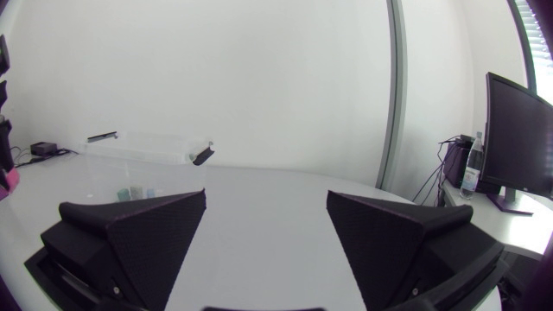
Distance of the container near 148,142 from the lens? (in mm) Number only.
438
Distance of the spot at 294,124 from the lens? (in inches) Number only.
31.8
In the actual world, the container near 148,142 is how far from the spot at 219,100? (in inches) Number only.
14.7
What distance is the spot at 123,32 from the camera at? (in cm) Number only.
61.7
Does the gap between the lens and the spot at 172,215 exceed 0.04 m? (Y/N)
Y.
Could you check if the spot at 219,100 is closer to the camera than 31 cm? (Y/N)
N.
